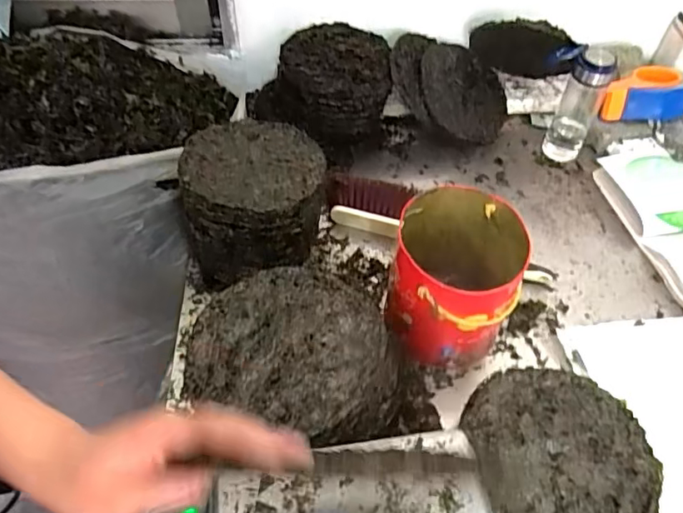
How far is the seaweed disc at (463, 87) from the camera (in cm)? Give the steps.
Edges: (463, 46), (463, 140)
Actual span ≈ 17.7 cm
Apparent span = 140 - 46 = 94 px
Focal length ≈ 540 px
Depth = focal length * actual span / apparent span = 540 * 17.7 / 94 = 101.7 cm
